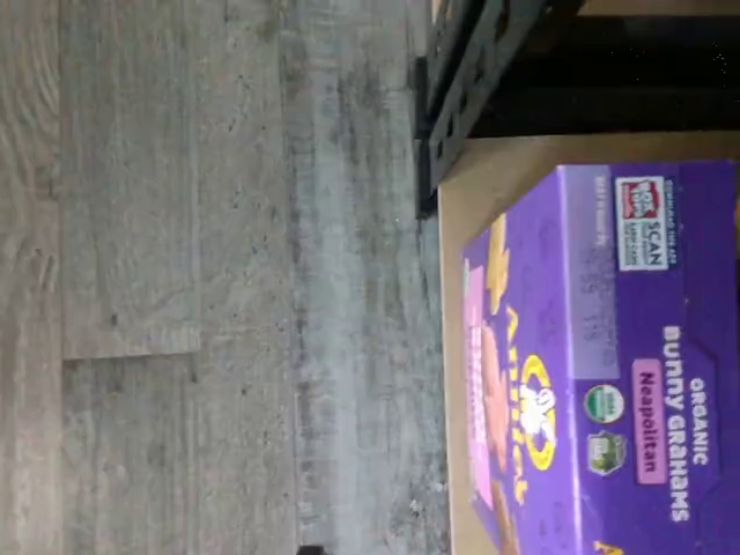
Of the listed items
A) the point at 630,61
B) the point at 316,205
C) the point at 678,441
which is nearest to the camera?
the point at 678,441

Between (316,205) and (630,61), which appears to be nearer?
(630,61)

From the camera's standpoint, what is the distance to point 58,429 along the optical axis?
43.3 centimetres

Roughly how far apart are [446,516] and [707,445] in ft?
0.94

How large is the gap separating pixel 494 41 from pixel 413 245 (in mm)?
228

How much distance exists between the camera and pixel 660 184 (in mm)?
184

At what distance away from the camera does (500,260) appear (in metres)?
0.26

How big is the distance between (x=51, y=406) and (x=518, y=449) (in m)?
0.32

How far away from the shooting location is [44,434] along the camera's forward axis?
0.43 metres

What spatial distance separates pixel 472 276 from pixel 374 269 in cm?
13.1

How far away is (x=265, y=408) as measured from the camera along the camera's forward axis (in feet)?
1.45

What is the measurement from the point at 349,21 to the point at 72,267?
241 millimetres

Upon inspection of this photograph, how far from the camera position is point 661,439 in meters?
0.18

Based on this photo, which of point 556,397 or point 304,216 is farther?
point 304,216

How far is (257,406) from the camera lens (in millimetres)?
441

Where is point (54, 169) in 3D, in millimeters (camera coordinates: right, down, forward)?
(-207, -77, 447)

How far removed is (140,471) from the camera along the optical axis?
0.43 m

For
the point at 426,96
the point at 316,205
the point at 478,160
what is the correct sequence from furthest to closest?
1. the point at 316,205
2. the point at 426,96
3. the point at 478,160

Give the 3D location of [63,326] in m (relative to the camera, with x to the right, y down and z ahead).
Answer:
(-0.198, 0.023, 0.439)

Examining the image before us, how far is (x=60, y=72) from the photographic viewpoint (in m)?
0.45

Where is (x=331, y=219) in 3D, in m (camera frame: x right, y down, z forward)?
(-0.032, -0.046, 0.456)

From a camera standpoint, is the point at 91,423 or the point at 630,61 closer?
the point at 630,61

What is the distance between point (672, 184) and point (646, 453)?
0.07 m
